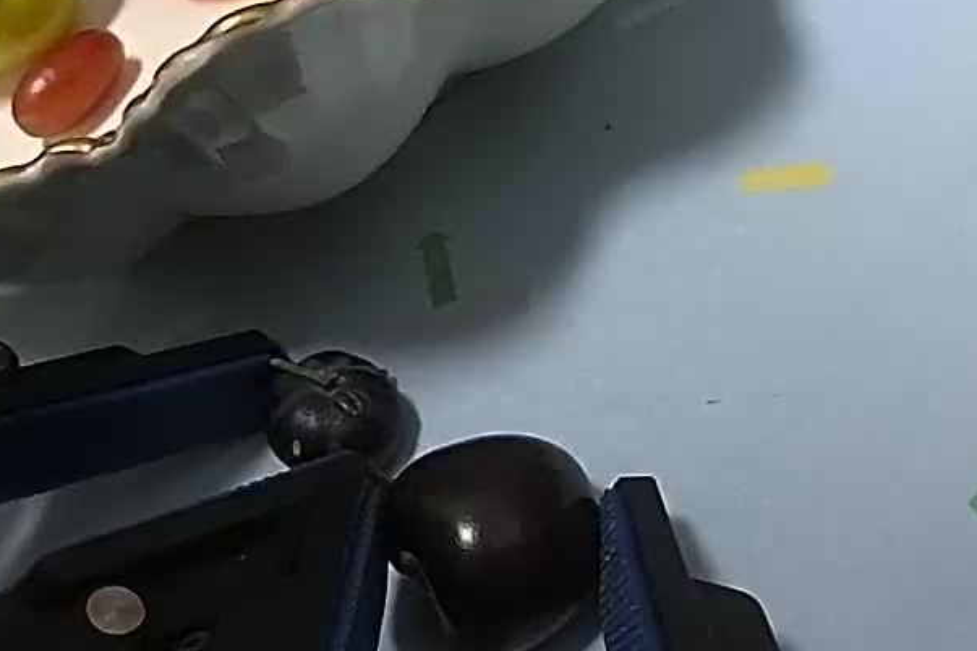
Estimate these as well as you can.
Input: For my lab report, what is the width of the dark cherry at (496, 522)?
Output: 0.024 metres.
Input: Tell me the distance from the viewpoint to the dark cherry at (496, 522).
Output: 0.115 metres.
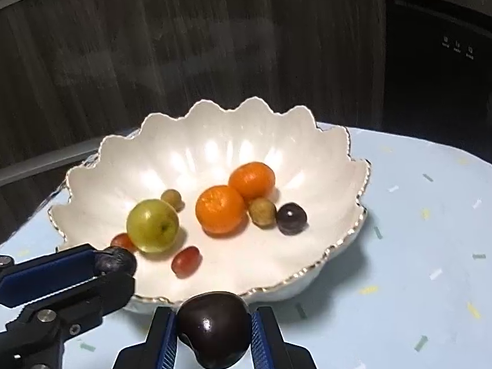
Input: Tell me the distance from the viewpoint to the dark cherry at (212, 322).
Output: 0.115 metres.
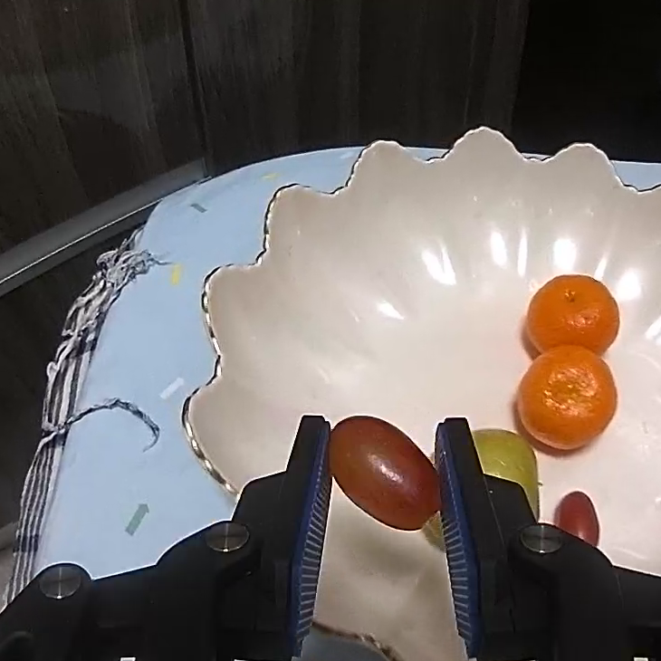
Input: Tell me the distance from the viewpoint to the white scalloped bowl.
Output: 0.284 metres.
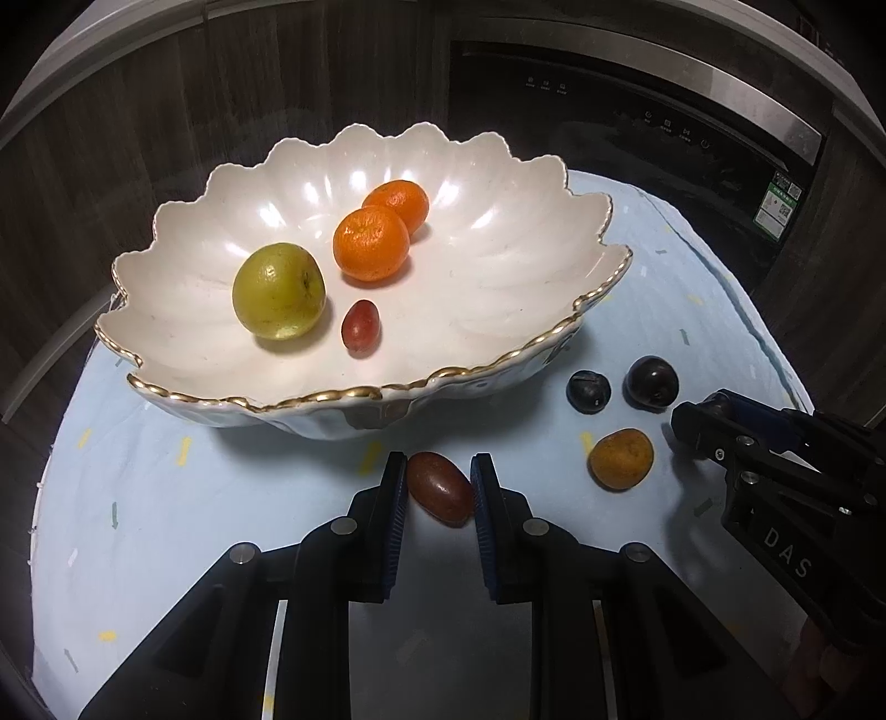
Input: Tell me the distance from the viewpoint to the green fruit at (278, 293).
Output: 0.135 metres.
